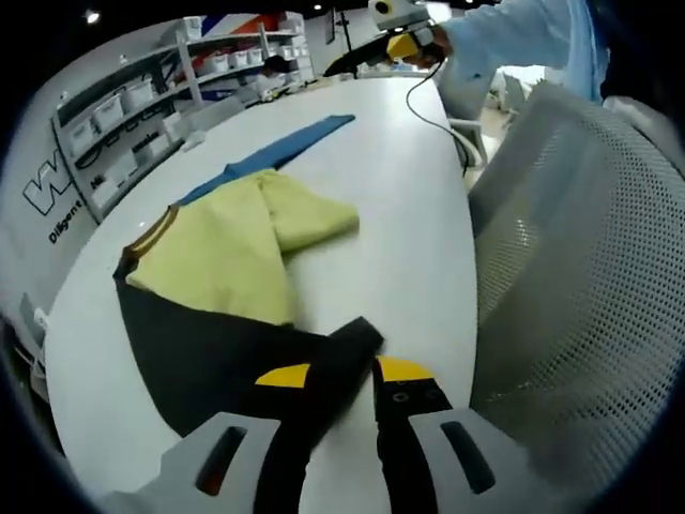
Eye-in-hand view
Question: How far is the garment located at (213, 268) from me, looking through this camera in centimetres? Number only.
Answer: 20.0

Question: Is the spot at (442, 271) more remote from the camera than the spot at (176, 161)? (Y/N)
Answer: N

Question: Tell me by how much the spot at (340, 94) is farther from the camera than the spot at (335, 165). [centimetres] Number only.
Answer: 50.8

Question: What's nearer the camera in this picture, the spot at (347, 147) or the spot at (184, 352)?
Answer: spot at (184, 352)

